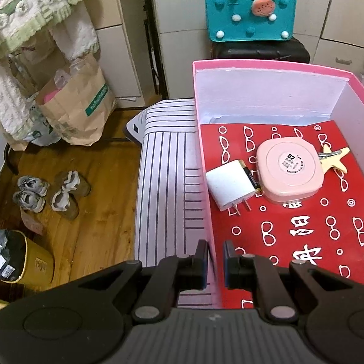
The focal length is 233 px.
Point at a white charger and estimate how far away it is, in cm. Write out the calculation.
Position in the image: (231, 184)
Edge pixels: (219, 166), (239, 202)
Span in the image = sqrt((239 - 219)^2 + (202 - 166)^2) = 41 px
Real span ≈ 4.5 cm
Distance = focal length * real span / span in the image = 233 * 4.5 / 41 = 25.6 cm
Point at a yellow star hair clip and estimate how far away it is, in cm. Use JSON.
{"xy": [332, 156], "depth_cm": 26.4}
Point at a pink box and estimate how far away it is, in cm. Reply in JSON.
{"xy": [273, 64], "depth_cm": 23.1}
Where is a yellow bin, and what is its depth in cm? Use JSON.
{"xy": [21, 260], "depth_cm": 59.2}
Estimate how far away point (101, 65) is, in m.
0.97
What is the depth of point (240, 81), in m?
0.25
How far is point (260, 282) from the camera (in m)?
0.08
